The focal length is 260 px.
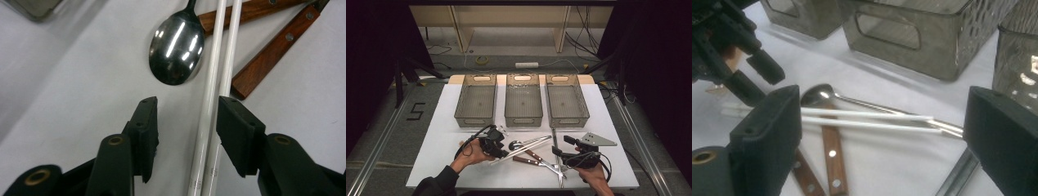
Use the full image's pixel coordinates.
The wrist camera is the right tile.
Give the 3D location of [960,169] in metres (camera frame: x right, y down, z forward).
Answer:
(0.071, 0.053, 0.195)

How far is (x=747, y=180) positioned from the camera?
0.065 m

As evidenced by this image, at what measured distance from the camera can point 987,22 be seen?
272 mm

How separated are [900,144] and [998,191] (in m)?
0.078

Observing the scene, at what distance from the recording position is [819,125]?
25.4 centimetres

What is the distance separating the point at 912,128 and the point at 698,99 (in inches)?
11.02

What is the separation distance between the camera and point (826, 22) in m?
0.365

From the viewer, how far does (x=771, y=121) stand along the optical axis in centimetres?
6.9

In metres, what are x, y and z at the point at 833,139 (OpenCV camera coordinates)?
(-0.028, 0.036, 0.226)

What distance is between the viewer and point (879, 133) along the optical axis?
0.771 feet

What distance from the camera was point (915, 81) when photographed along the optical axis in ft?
0.894

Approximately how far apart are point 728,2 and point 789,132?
237mm

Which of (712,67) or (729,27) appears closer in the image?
(712,67)

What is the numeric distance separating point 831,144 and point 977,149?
0.146 metres

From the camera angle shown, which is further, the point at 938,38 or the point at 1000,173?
the point at 938,38

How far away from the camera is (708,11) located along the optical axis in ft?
0.751

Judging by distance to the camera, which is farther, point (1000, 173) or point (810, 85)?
point (810, 85)
